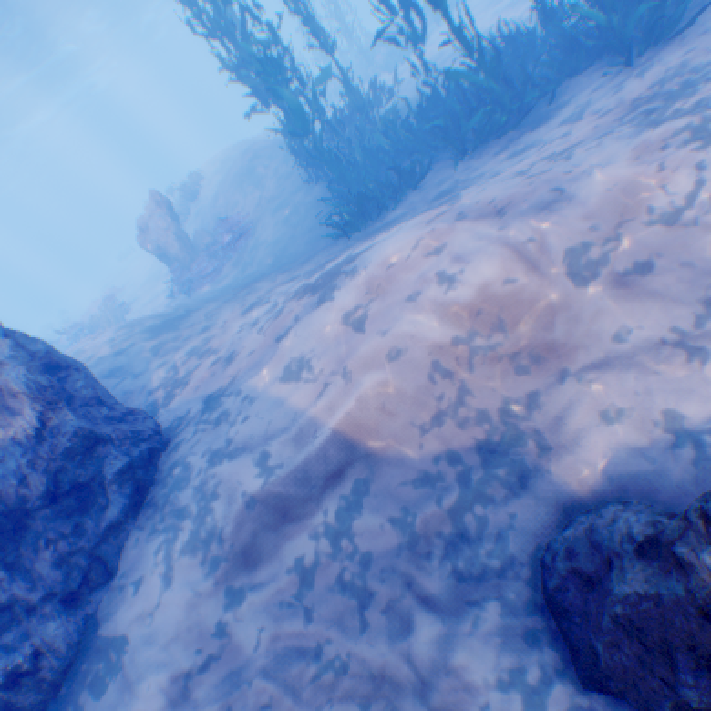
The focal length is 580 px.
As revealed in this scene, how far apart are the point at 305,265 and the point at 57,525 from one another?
20.4 ft

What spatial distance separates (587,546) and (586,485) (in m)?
0.70

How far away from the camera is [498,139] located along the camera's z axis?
10.7 metres

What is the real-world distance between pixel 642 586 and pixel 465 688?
5.41ft

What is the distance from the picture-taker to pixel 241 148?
84.0 feet

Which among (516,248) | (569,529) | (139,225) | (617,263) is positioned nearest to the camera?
(569,529)

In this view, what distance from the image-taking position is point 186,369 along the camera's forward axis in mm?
8836

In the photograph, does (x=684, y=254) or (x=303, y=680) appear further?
(x=684, y=254)

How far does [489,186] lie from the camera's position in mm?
7574

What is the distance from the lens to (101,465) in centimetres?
643

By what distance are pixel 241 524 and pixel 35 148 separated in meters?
69.4

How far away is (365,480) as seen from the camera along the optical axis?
515 cm

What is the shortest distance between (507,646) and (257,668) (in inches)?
79.1

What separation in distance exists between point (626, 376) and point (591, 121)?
5.31 metres

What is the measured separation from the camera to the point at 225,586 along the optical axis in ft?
16.6

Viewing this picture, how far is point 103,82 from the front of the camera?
2415 inches

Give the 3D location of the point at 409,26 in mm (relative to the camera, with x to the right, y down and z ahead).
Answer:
(994, -6154, 11883)

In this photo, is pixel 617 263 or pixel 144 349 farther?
pixel 144 349

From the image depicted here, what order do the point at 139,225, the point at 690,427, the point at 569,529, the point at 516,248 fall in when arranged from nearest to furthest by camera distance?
the point at 569,529
the point at 690,427
the point at 516,248
the point at 139,225

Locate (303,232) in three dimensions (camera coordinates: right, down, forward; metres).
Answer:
(-1.28, -2.86, 14.39)

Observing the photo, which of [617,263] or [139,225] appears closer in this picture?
[617,263]

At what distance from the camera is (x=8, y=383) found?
639cm

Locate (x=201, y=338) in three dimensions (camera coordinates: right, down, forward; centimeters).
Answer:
(-252, -23, 952)
